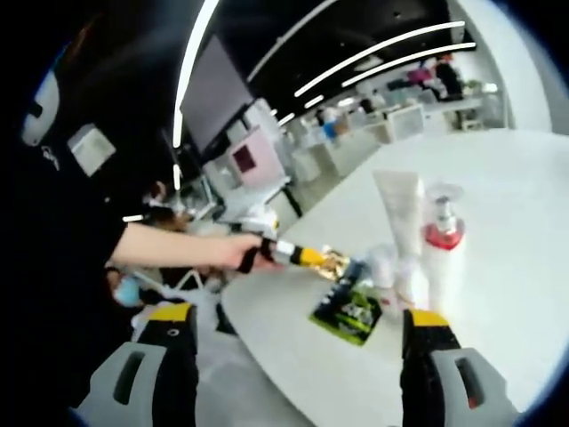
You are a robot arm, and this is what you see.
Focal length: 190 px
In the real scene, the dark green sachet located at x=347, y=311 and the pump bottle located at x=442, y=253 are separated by 18 cm, point to point.
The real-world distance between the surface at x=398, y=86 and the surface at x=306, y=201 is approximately 366 cm.
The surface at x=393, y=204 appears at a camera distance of 18 cm.
